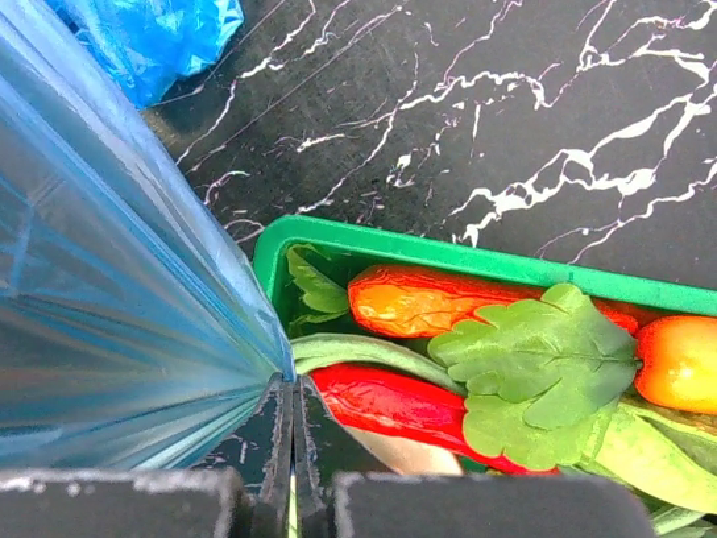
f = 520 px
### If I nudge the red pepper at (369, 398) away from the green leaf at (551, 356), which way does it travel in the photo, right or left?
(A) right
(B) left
(B) left

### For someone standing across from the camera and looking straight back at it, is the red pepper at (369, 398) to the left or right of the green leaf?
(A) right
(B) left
(A) right

